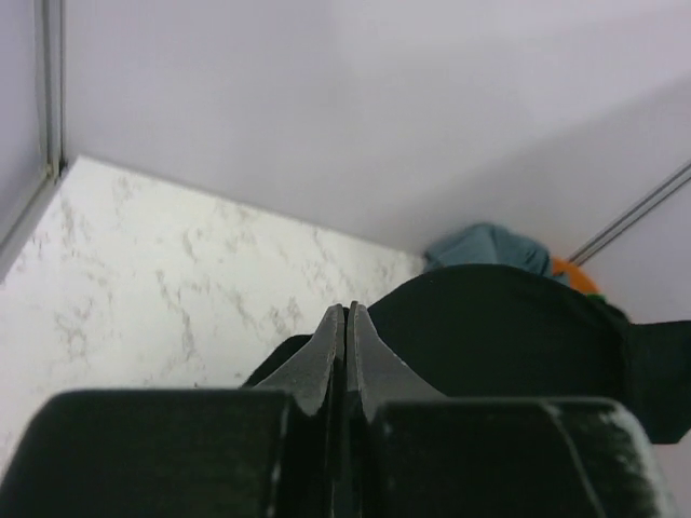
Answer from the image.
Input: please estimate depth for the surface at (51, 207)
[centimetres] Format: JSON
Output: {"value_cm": 69}
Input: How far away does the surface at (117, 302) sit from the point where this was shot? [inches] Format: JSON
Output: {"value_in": 25}
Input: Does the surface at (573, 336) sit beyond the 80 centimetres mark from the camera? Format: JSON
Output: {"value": false}
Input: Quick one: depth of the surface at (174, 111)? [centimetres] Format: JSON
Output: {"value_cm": 74}
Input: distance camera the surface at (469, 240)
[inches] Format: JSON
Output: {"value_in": 37}
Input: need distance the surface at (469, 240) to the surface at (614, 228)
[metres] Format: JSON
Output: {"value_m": 0.40}
